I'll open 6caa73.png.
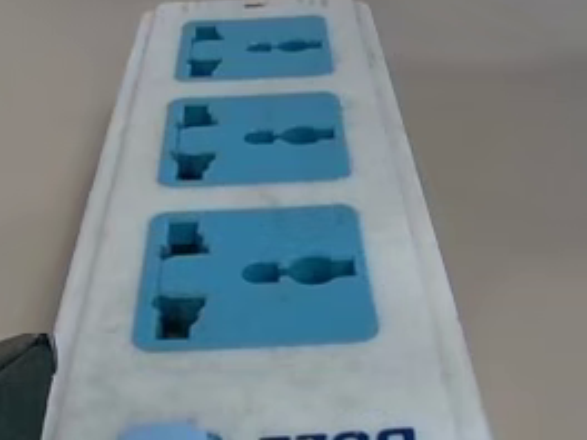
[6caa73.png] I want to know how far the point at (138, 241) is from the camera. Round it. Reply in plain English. Along the camera's viewing axis, the point at (138, 241) is 14 centimeters out.
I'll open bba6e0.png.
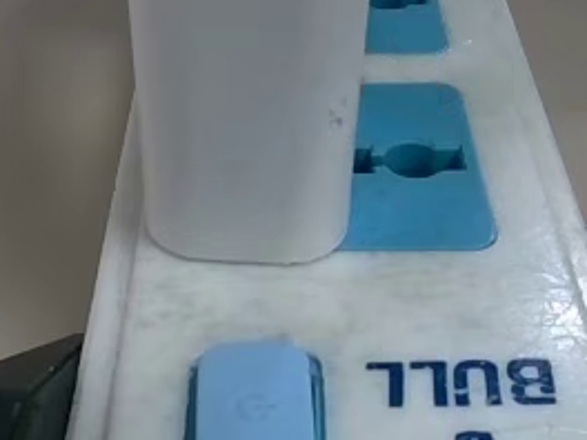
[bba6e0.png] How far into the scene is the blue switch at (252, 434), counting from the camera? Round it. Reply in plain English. From the lens, the blue switch at (252, 434) is about 8 centimeters away.
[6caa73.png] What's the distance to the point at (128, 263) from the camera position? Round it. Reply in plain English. The distance between the lens and the point at (128, 263) is 13 centimeters.
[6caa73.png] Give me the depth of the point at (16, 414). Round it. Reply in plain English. From where the picture was taken, the point at (16, 414) is about 9 centimeters away.
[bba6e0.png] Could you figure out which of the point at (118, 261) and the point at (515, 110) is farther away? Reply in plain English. Measured from the camera, the farther of the point at (118, 261) and the point at (515, 110) is the point at (515, 110).
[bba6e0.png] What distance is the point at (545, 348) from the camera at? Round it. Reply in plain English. The photo places the point at (545, 348) at a depth of 9 centimeters.
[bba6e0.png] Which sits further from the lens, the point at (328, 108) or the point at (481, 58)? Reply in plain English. From the camera's viewpoint, the farther of the point at (481, 58) and the point at (328, 108) is the point at (481, 58).
